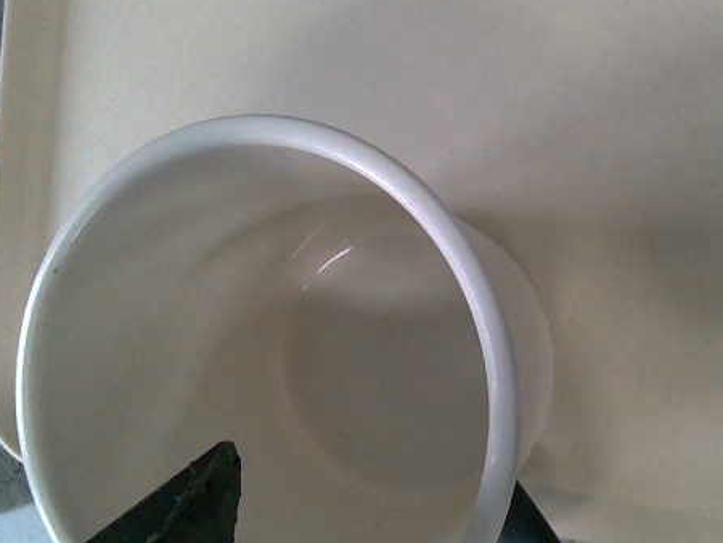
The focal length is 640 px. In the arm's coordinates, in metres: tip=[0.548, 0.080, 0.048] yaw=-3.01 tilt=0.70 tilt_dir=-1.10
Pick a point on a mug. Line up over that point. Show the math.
Mug: pixel (383, 408)
Where the gripper would land: (503, 464)
Offset right in the picture ~ -0.051 m
Offset up in the picture ~ 0.008 m
Picture right, in the arm's axes = (cos(yaw), sin(yaw)) = (cos(-3.01), sin(-3.01)) = (-0.991, -0.131)
Picture up, in the arm's axes = (-sin(yaw), cos(yaw)) = (0.131, -0.991)
Move = offset right * picture right + offset up * picture up = -0.051 * (-0.991, -0.131) + 0.008 * (0.131, -0.991) = (0.052, -0.001) m
Target = tip + move = (0.548, 0.080) + (0.052, -0.001) = (0.600, 0.079) m
Length of the move = sqrt(0.052**2 + (-0.001)**2) = 0.052 m
Lined up already (within 0.02 m)? 0.052 >= 0.02, so no
